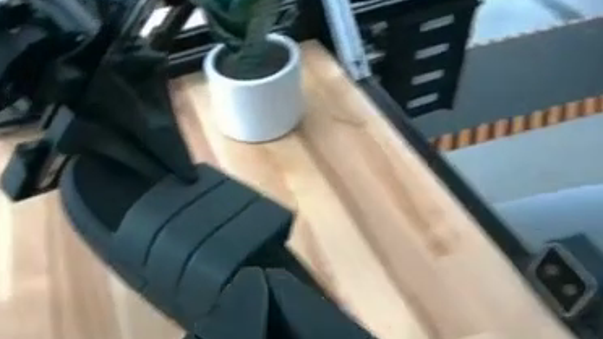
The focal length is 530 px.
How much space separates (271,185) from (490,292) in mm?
213

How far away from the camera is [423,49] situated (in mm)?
778

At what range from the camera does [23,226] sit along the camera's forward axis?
0.483 meters

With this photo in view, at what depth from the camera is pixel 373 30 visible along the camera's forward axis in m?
0.732

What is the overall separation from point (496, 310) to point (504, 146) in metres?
1.511

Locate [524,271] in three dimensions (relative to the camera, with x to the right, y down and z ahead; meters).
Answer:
(0.175, 0.083, 0.444)

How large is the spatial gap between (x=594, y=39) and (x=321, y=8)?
1.908 metres

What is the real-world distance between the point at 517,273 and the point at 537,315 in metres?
0.038

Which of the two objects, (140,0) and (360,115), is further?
(360,115)

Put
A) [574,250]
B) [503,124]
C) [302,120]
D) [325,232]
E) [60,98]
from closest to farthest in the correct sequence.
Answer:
[60,98] → [574,250] → [325,232] → [302,120] → [503,124]

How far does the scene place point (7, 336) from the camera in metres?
0.397

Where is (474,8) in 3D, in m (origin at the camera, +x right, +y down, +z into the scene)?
(0.229, -0.216, 0.768)

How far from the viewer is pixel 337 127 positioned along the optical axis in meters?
0.577

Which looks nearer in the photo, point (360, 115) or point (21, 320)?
point (21, 320)

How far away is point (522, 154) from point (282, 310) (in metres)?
1.859

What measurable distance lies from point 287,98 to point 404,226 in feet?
0.561

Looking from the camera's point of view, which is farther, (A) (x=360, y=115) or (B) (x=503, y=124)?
(B) (x=503, y=124)

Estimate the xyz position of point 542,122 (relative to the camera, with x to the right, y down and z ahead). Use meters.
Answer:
(0.804, -0.155, 1.929)

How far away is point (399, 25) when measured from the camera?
0.740m

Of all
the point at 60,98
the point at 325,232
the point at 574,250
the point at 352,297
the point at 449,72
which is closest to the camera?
the point at 60,98

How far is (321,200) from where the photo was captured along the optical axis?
0.502 metres

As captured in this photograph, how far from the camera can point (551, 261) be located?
40.4 centimetres

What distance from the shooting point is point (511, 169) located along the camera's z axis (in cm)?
175.8
